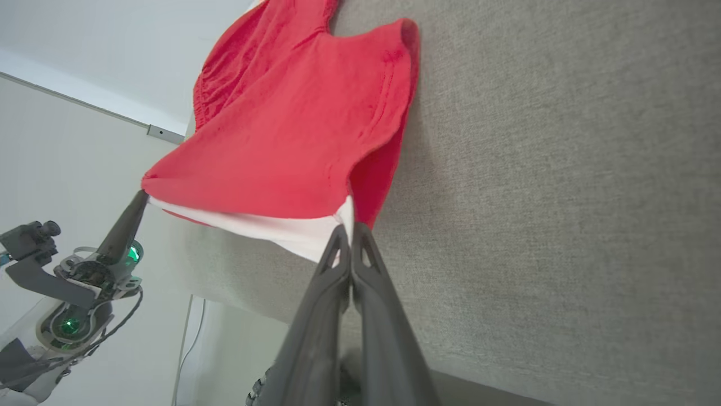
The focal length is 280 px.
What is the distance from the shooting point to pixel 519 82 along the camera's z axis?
0.143 meters

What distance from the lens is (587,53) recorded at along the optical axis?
0.124 meters

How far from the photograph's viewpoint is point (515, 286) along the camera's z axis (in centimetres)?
12.9

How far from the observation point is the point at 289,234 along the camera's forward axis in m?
0.186

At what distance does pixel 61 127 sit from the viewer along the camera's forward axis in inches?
38.83

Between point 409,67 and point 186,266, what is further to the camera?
point 186,266

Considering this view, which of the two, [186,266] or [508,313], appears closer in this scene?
[508,313]

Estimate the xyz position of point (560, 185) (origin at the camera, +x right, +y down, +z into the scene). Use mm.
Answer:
(89, -17, 124)

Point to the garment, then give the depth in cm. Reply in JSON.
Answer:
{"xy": [293, 130], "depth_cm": 22.1}

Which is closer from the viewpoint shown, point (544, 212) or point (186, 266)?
point (544, 212)

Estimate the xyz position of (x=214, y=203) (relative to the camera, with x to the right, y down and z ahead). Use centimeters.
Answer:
(-12.1, -1.7, 22.5)

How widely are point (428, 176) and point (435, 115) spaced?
1.53 inches

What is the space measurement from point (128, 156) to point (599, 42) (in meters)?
1.487

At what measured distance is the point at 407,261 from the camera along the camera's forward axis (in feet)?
0.556

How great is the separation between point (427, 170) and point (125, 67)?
1.123 metres

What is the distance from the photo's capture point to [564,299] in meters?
0.116

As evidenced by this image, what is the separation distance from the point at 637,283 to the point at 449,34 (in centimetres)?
17.2

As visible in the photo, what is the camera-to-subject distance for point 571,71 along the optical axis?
0.418 feet
